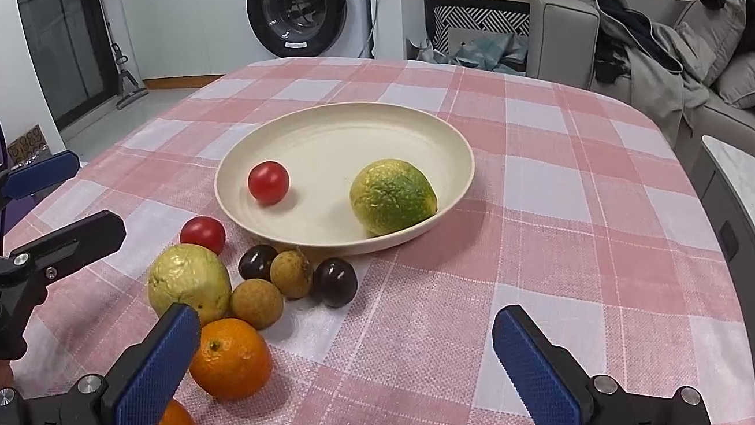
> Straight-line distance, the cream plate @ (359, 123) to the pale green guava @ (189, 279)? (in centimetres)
23.5 centimetres
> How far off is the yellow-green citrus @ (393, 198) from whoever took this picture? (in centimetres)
19.8 centimetres
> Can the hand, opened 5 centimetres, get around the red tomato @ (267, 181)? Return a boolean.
true
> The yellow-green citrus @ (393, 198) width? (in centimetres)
4.8 centimetres
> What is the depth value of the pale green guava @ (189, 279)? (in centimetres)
15.9 centimetres
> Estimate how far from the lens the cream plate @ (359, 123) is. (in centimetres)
34.1 centimetres
